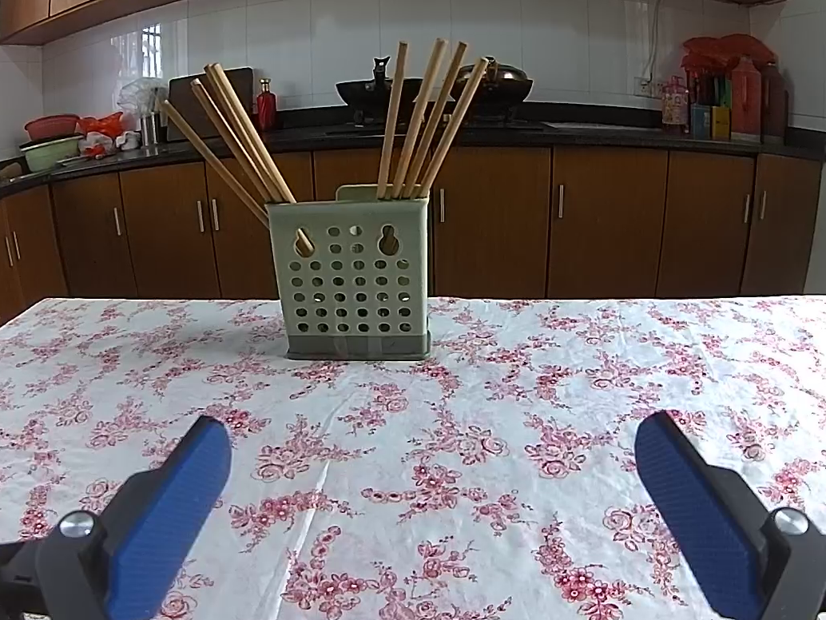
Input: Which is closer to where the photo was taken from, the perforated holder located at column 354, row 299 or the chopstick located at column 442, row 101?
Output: The chopstick is closest.
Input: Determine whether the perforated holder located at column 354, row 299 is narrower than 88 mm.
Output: No
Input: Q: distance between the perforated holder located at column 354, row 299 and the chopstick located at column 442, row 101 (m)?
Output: Close to 0.176 m.
